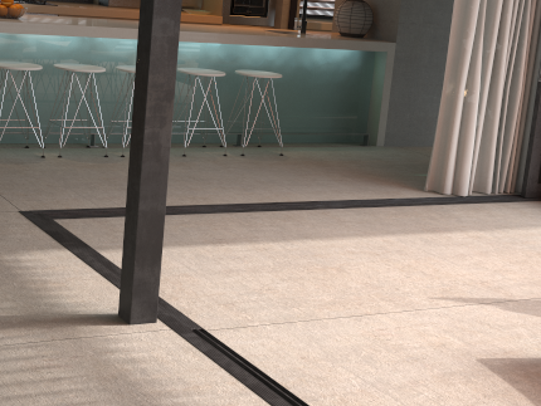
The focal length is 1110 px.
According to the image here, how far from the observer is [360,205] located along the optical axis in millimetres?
7230

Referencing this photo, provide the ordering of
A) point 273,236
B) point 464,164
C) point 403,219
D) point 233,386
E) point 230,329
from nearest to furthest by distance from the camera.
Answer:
point 233,386 < point 230,329 < point 273,236 < point 403,219 < point 464,164

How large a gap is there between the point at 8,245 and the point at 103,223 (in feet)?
2.64

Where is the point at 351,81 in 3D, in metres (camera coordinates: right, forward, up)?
(0.70, 9.56, 1.05)

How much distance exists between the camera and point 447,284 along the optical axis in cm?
565

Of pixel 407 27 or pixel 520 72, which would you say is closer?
pixel 520 72

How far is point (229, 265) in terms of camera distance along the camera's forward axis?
560 cm

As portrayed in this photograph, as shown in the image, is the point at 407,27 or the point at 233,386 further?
the point at 407,27

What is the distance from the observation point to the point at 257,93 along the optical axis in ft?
29.9

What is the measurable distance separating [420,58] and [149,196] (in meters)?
5.67

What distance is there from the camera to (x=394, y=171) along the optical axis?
28.0 ft

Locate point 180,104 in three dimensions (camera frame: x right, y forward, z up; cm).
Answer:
(-71, 878, 78)

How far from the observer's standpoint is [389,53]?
9.49 meters

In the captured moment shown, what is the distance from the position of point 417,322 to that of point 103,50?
13.8ft

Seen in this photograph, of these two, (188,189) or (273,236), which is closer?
(273,236)

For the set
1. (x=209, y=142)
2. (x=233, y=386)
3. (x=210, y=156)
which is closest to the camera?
(x=233, y=386)

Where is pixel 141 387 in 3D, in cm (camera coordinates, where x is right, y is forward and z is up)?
(-45, 390, -65)

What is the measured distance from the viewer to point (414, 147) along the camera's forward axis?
32.1 ft

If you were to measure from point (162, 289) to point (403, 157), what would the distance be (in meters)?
4.47

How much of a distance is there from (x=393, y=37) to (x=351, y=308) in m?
4.87

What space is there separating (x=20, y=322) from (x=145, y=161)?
0.82m

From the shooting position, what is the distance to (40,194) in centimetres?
665

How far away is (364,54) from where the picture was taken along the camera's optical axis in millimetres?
9562
